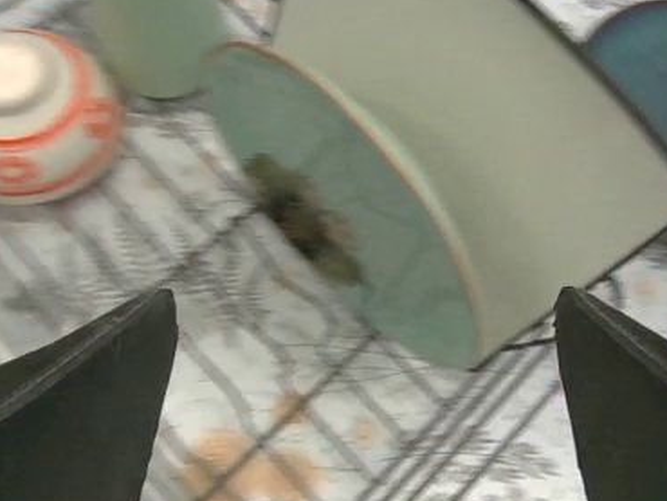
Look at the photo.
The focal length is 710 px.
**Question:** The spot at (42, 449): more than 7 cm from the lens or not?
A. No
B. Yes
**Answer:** B

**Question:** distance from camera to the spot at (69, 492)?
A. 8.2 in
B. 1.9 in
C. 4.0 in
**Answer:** C

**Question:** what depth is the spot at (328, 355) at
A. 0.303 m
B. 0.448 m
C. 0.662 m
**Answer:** B

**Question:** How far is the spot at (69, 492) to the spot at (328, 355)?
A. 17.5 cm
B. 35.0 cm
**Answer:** B

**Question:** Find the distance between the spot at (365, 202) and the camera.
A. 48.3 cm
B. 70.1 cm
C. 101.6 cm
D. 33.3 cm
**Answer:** D

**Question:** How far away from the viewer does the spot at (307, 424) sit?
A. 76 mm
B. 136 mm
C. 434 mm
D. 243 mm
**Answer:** C

